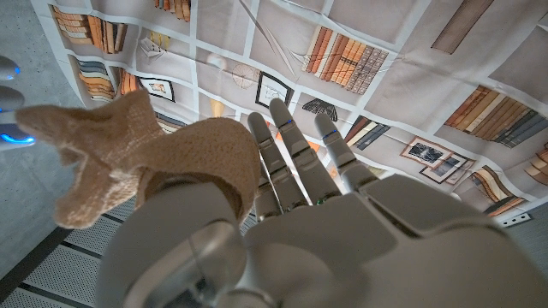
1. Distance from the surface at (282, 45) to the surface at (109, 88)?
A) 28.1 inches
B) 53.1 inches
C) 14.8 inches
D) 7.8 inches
A
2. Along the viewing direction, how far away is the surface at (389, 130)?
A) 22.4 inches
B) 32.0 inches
A
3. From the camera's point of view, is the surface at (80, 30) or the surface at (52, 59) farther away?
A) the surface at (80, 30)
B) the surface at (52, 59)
B
